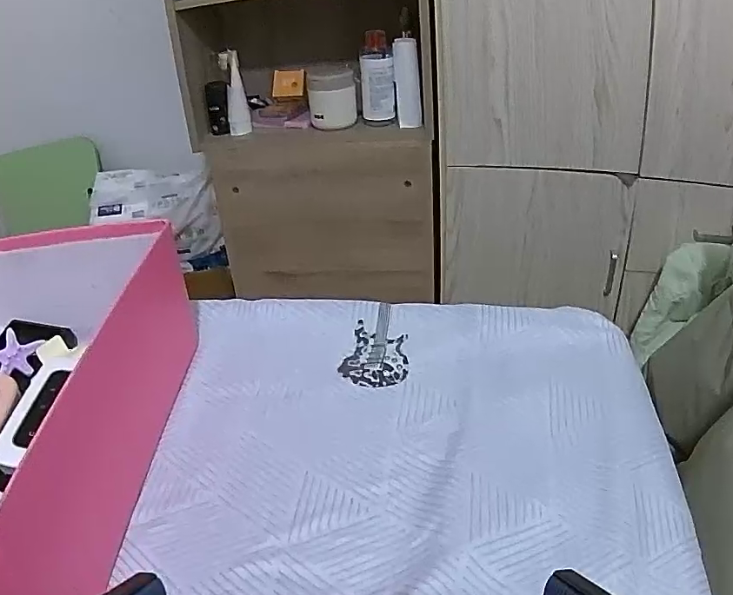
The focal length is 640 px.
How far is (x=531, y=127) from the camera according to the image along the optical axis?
1138 millimetres

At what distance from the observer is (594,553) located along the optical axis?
305mm

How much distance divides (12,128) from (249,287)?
88.6 cm

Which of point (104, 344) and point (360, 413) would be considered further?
point (360, 413)

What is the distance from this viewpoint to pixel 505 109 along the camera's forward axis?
1127 mm

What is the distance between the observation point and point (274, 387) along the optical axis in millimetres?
440

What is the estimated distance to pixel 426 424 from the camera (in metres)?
0.40

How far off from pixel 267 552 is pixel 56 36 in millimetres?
1584

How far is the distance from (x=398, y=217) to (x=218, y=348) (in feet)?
2.82

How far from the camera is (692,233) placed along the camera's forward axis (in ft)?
3.92

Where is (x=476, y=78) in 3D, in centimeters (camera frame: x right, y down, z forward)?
(19.3, -39.8, 110.4)

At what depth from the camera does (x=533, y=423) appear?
39.5 centimetres

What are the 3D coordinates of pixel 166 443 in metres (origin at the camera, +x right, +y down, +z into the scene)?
(-0.130, 0.091, 0.397)

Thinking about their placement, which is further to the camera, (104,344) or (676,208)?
(676,208)

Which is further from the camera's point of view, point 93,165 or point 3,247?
point 93,165

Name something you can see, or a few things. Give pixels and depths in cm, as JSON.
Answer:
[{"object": "wooden shelf", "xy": [309, 52], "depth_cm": 137.2}, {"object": "box", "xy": [56, 521], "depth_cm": 27.2}, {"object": "bare sheet", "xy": [404, 460], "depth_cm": 37.0}]

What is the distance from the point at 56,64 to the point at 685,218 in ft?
5.00

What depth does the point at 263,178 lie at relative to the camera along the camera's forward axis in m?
1.29
